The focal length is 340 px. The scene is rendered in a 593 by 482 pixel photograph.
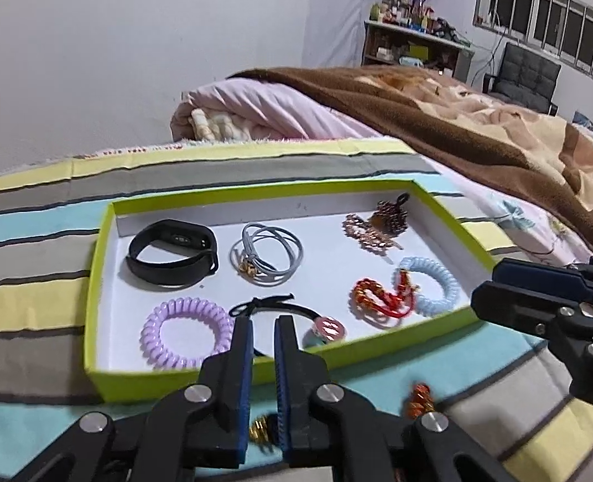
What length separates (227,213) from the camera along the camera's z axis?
27.1 centimetres

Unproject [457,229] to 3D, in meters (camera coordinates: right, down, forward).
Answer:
(0.140, -0.009, 0.272)

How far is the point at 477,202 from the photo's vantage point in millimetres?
472

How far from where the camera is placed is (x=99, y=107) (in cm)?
101.5

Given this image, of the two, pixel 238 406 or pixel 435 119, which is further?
pixel 435 119

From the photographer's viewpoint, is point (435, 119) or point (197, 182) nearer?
point (197, 182)

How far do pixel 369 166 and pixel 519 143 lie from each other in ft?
2.063

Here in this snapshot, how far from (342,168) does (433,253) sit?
0.500 feet

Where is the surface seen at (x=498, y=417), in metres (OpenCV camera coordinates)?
(0.132, 0.111, 0.168)

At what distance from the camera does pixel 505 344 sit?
21.4 cm

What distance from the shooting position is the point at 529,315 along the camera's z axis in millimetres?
117

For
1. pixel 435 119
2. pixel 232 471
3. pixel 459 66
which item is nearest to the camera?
pixel 232 471

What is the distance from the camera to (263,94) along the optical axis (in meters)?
0.606

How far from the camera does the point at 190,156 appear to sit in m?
0.364

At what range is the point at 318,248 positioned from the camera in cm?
27.0

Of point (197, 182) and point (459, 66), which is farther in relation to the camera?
point (459, 66)

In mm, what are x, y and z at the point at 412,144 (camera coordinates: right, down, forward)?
(228, -186, 619)

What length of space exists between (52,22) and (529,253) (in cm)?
136.1

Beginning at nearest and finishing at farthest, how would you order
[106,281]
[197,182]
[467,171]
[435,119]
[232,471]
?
[232,471] → [106,281] → [197,182] → [467,171] → [435,119]

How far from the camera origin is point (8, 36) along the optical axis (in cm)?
60.9

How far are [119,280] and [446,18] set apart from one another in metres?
2.759

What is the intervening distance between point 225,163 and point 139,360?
0.800ft

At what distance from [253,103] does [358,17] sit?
1.896 m
